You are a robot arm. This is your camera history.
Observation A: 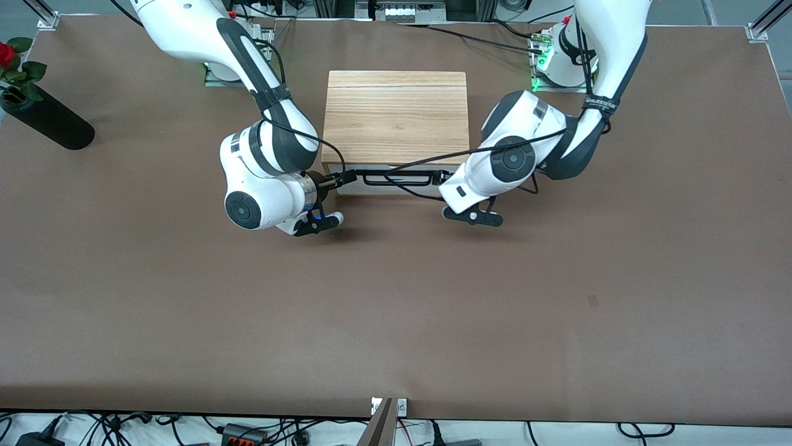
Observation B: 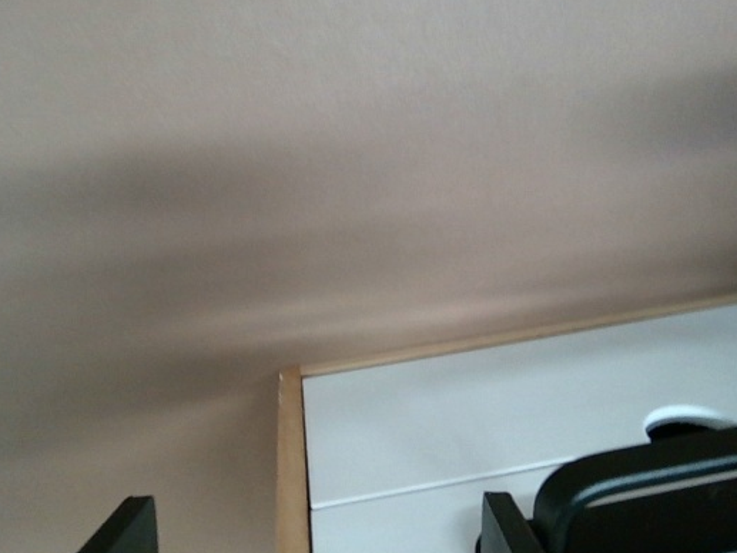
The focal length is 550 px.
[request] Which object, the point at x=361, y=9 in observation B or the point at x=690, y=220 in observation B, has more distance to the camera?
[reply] The point at x=690, y=220 in observation B, I'd say.
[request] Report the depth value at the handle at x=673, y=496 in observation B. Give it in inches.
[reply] Looks like 7.2 in.
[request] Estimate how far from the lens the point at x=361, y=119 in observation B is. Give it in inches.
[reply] Somewhere near 10.7 in.
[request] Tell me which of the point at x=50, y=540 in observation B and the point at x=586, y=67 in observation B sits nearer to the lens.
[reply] That's the point at x=586, y=67 in observation B.
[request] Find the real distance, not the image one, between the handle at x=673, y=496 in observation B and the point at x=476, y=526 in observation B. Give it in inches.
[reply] It's about 2.7 in.
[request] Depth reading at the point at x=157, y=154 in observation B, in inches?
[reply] Somewhere near 10.4 in.
